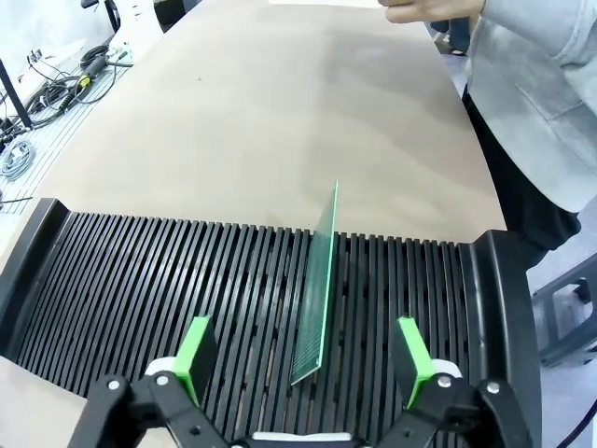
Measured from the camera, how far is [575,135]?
27.6cm

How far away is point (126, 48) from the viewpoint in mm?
822

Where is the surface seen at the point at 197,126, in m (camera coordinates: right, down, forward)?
(-0.134, -0.140, 0.415)

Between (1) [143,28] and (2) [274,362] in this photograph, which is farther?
(1) [143,28]

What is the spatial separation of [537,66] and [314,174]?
0.29m

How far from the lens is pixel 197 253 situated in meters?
0.28

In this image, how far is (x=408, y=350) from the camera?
0.366 feet

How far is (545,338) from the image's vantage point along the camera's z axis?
3.310ft

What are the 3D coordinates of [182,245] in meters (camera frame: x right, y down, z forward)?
(-0.103, 0.011, 0.285)

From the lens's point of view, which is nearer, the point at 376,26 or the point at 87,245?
the point at 87,245

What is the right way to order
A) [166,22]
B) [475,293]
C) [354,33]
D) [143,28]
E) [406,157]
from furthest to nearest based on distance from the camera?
[166,22]
[143,28]
[354,33]
[406,157]
[475,293]

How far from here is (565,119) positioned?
10.92 inches

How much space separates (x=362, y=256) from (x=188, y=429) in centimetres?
21.7

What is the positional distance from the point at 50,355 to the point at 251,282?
0.648 ft

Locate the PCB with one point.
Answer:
[316, 289]

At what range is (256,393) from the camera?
214 mm

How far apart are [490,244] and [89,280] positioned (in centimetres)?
35.3

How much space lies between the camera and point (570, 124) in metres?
0.28
